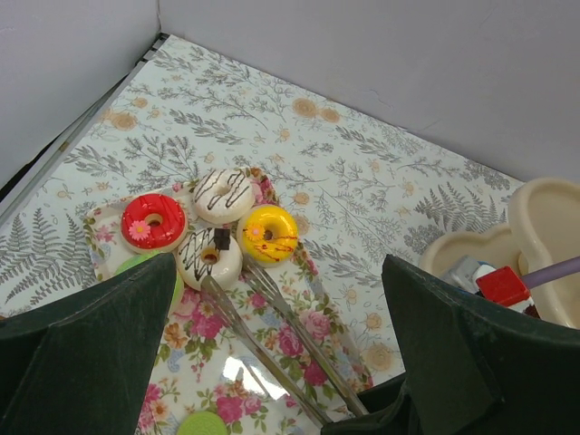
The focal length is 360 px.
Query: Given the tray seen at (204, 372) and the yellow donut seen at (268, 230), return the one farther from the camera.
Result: yellow donut
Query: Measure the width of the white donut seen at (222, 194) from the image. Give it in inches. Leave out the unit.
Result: 2.7
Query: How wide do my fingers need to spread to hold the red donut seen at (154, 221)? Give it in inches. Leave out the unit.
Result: 2.5
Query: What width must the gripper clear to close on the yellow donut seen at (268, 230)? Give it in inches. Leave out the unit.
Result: 2.5
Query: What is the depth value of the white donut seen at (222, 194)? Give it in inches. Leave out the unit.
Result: 15.7
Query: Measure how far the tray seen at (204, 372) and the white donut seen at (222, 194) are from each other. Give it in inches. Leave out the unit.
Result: 7.3
